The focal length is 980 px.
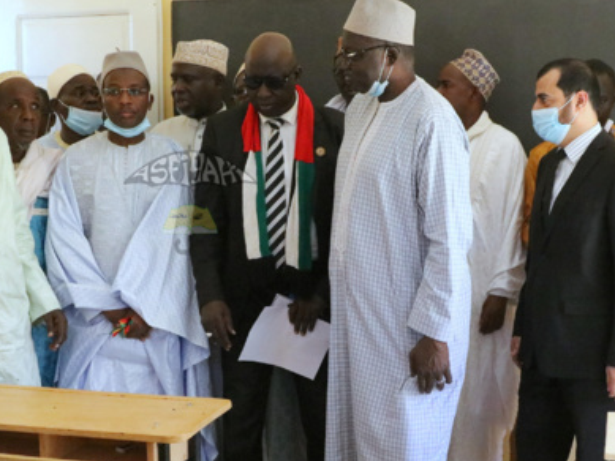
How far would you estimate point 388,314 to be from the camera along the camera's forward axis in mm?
2999

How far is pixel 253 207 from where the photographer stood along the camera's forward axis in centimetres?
339

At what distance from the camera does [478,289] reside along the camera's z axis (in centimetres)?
386

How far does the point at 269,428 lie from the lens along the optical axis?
3719mm

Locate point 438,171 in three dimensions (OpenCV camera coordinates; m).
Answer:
(0.39, -0.17, 2.93)

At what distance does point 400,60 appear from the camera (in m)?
3.06

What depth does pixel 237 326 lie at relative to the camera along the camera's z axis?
138 inches

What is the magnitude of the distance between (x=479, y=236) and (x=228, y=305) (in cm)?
106

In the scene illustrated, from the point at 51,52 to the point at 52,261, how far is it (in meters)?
1.52

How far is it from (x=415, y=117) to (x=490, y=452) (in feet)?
5.20

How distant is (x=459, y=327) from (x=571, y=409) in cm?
50

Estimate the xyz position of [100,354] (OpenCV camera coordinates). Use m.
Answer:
(-0.74, 0.45, 3.48)

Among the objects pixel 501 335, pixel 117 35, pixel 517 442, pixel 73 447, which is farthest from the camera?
pixel 117 35

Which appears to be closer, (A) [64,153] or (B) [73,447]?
(B) [73,447]

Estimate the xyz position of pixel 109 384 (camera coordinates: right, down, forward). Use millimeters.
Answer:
(-705, 552, 3471)

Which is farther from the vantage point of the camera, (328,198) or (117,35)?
(117,35)

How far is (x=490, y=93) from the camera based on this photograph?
4.22m

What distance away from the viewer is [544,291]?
3.11 metres

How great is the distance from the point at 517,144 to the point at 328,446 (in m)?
1.49

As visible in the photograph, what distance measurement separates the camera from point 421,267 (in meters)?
3.01

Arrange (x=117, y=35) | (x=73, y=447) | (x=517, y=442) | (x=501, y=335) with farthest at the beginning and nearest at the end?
(x=117, y=35) → (x=501, y=335) → (x=517, y=442) → (x=73, y=447)

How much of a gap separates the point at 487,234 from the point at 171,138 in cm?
127
